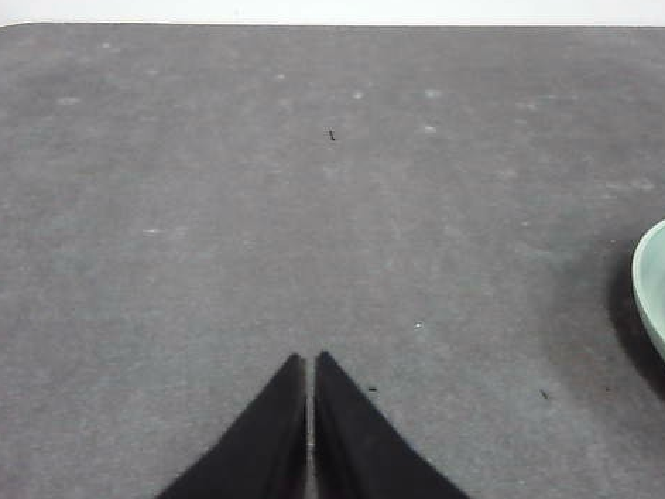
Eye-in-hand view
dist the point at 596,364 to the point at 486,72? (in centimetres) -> 36.7 centimetres
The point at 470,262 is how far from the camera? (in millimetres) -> 352 millimetres
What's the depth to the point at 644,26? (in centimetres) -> 72.5 centimetres
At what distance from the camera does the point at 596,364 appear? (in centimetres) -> 29.3 centimetres
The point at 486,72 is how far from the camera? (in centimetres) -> 59.1 centimetres
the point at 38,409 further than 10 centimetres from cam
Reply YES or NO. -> YES
